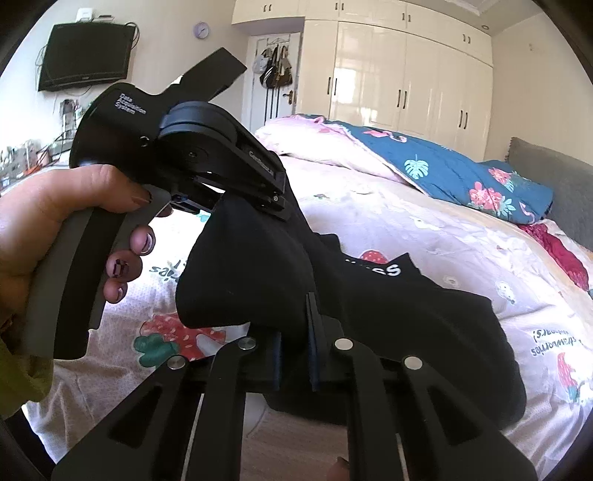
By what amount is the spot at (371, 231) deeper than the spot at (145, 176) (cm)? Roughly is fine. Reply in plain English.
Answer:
35 cm farther.
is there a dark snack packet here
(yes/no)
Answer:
no
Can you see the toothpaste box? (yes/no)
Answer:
no
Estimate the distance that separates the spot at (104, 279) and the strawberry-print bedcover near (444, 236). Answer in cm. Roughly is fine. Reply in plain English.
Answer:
It comes to 58 cm.
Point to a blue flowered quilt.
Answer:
(463, 174)
